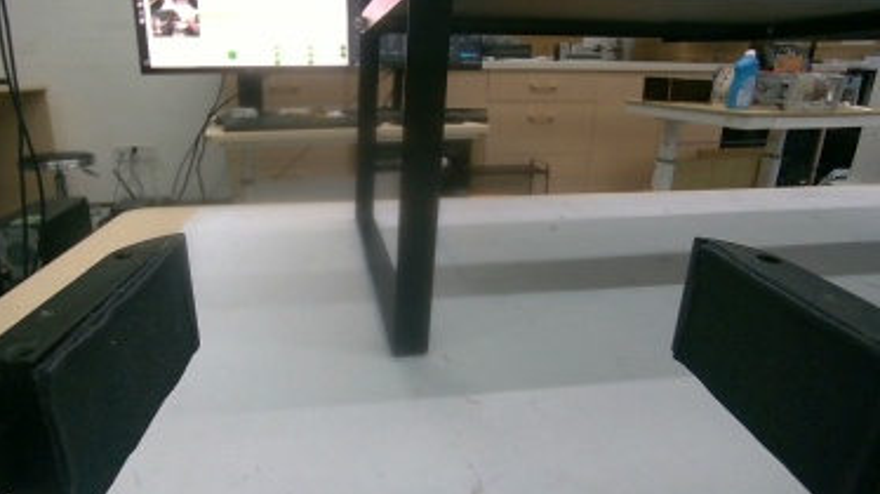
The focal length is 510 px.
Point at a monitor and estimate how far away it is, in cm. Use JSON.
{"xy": [241, 8], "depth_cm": 151.3}
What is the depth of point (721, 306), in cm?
8.8
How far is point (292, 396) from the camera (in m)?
0.348
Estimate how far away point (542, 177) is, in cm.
249.8
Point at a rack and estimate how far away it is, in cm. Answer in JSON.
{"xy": [417, 172], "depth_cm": 36.1}
